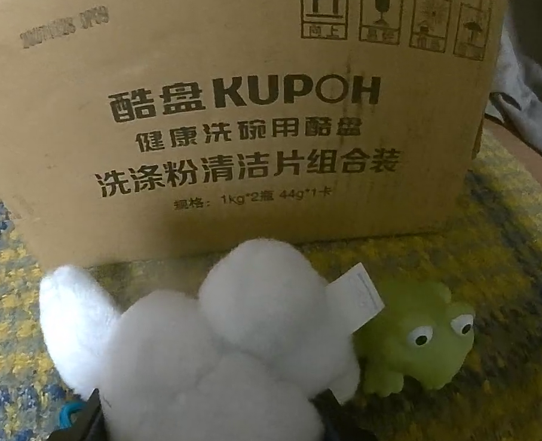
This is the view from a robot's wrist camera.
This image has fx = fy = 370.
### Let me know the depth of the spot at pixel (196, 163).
15.0 cm.

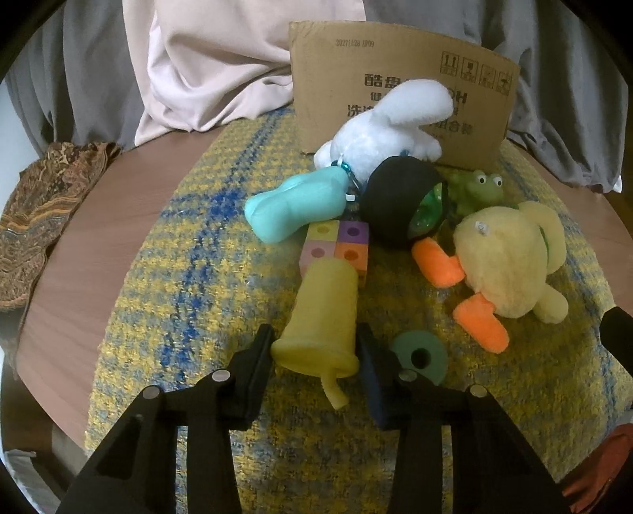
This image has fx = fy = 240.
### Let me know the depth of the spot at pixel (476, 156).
21.1 cm.

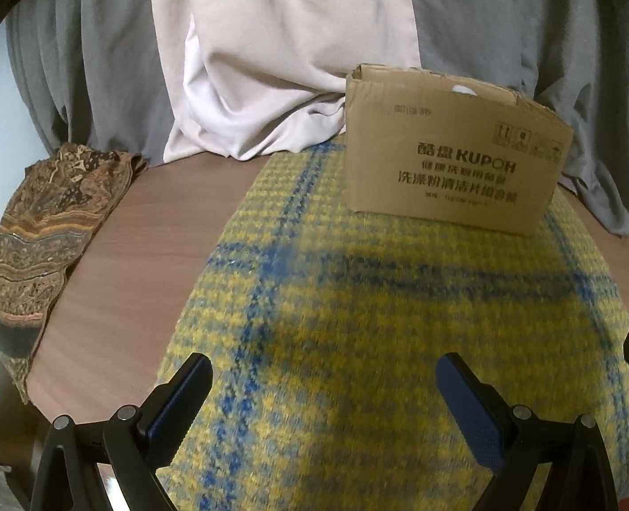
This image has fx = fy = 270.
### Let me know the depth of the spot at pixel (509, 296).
21.1 cm.

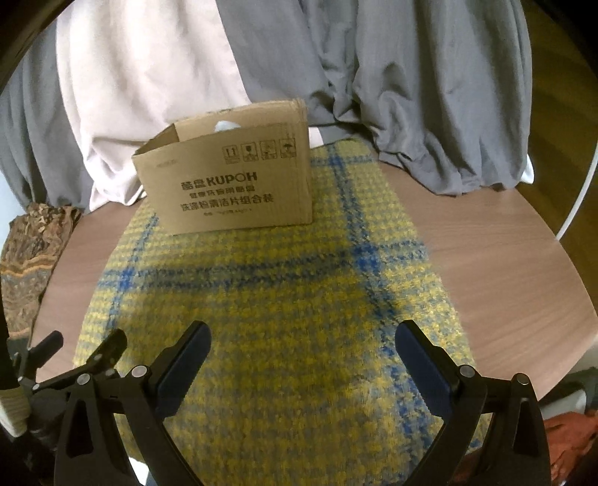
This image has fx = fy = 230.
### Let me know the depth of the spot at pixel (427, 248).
28.9 cm.

